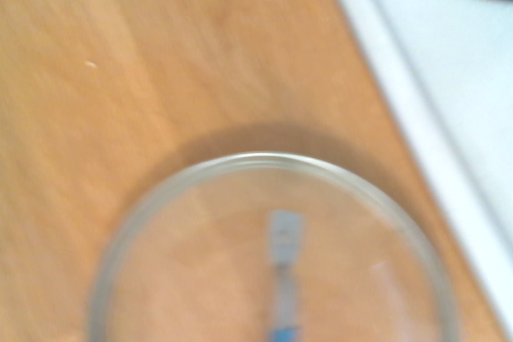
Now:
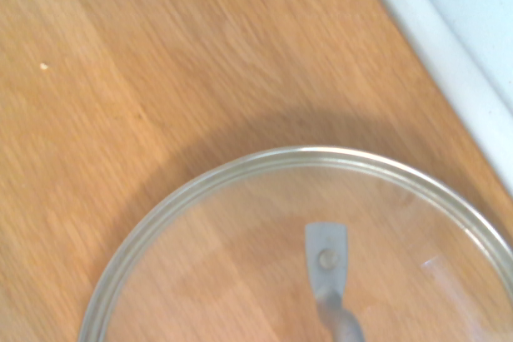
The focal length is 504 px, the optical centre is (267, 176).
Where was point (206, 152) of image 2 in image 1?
[207, 147]
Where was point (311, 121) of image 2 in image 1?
[291, 134]
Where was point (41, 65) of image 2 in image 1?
[88, 62]
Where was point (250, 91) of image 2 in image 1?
[248, 105]
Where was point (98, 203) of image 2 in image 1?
[120, 175]
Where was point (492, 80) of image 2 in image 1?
[437, 121]
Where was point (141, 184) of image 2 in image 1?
[155, 165]
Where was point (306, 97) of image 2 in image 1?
[290, 115]
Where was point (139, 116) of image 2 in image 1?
[160, 113]
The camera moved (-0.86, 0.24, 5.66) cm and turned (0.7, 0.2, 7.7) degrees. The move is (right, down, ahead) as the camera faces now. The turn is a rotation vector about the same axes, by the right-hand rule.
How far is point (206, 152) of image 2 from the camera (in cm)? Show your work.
Same point in image 1: (207, 147)
Lens distortion: small
Corrected for the turn = (207, 147) rotated by (-0.7, -0.2, -7.7) degrees = (202, 162)
Disparity in y = 162 - 152 = 10 px
Pixels from centre = 162 - 176 = -14 px
Depth = (focal length * move down - pixels from centre * move ahead) / disparity = (504 * 0.24 - (-14) * 5.66) / 10 = (120.96 - (-79.24)) / 10 = 200.2 / 10 = 20.0 cm
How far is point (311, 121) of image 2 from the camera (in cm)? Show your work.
Same point in image 1: (291, 134)
Lens distortion: small
Corrected for the turn = (291, 134) rotated by (-0.7, -0.2, -7.7) degrees = (284, 137)
Disparity in x = 284 - 311 = -27 px
Pixels from centre = 284 - 267 = 17 px
Depth = (focal length * move right - pixels from centre * move ahead) / disparity = (504 * (-0.86) - 17 * 5.66) / (-27) = (-433.44 - 96.22) / (-27) = -529.66 / (-27) = 19.6 cm
